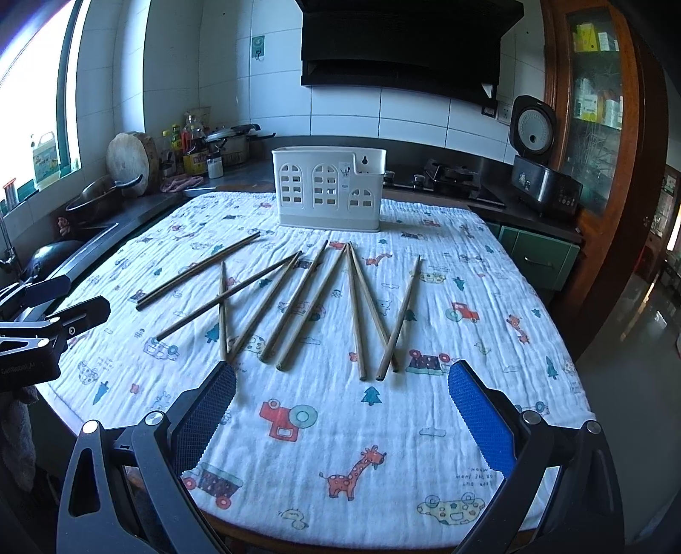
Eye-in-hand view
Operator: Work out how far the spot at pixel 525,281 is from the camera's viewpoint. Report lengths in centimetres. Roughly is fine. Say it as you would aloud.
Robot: Thirty-five centimetres
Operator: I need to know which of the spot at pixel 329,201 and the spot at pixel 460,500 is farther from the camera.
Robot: The spot at pixel 329,201
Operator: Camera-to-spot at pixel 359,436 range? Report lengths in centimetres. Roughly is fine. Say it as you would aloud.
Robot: Eighteen centimetres
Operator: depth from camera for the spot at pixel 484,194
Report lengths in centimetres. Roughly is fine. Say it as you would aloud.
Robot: Eighty-four centimetres
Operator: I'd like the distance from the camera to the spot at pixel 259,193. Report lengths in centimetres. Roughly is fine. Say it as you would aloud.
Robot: Sixty-six centimetres
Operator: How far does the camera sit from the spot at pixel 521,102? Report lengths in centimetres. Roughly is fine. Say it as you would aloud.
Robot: Sixty-nine centimetres
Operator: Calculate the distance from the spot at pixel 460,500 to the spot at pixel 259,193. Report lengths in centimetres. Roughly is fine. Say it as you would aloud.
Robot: Seventy-four centimetres
